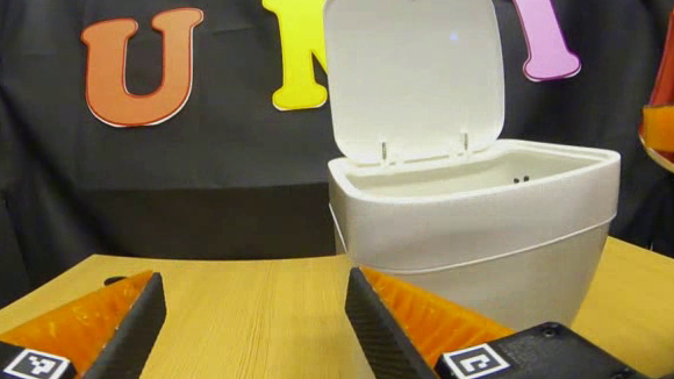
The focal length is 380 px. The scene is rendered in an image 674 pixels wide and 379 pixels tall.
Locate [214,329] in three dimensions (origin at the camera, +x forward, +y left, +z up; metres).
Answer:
(0.451, 0.151, -0.222)

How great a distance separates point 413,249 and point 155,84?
69.1 cm

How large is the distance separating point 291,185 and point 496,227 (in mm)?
568

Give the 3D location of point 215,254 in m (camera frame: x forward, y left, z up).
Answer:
(0.740, 0.246, -0.160)

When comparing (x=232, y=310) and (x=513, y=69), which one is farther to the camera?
(x=513, y=69)

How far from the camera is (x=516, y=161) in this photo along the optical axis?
0.338 meters

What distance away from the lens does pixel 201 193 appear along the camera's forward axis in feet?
2.318

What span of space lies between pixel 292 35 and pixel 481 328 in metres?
0.702

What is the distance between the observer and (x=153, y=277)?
136 millimetres

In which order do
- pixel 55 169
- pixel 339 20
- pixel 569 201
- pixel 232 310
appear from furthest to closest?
pixel 55 169 → pixel 232 310 → pixel 339 20 → pixel 569 201

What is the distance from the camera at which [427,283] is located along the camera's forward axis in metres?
0.195

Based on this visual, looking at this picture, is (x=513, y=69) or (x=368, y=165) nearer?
(x=368, y=165)

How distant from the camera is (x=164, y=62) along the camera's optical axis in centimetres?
65.8

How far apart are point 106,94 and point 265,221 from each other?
18.17 inches

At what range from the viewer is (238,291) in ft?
1.854

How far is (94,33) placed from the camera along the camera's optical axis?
0.620 metres

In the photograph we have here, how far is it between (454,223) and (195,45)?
681 mm

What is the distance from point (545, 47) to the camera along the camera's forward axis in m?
0.678

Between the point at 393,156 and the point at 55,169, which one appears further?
the point at 55,169

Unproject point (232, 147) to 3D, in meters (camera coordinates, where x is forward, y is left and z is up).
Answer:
(0.703, 0.203, 0.093)

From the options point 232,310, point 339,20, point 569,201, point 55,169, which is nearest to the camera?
point 569,201

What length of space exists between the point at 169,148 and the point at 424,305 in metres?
0.686

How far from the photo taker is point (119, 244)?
71.8 cm
